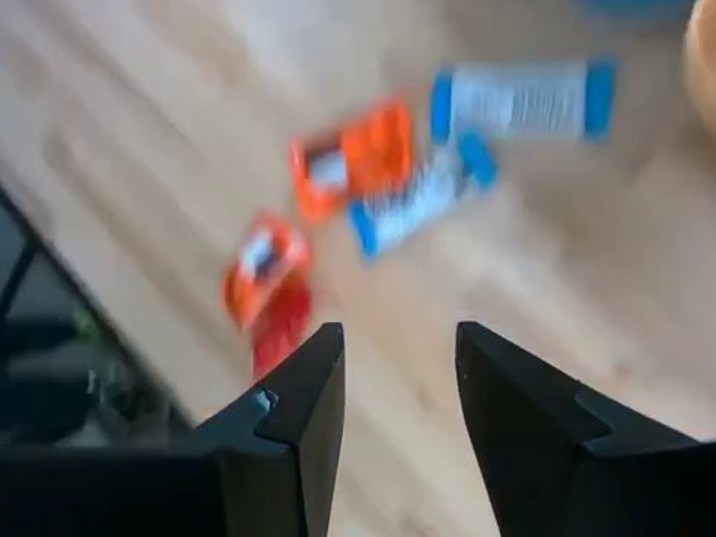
- Give the 3D distance separating the point at x=558, y=41 and the point at x=336, y=224. Answer in centimetres.
- Looks like 16.9 cm.
- Tell me the distance from the viewpoint to the point at x=410, y=300. Answer in centimetres.
- It's about 31.4 cm away.
- Where along the depth axis is the point at x=558, y=41, counting from the camera, in centimetres?
- 25.2 cm.
- Does the point at x=336, y=224 lie farther from the camera than the point at x=537, y=67? Reply YES or NO.
- YES
- How far back from the lens is the point at x=225, y=39, in centimetres?
- Close to 34.0 cm.
- Depth-wise, which is further back, the point at x=352, y=324 or the point at x=400, y=140?
- It would be the point at x=352, y=324.
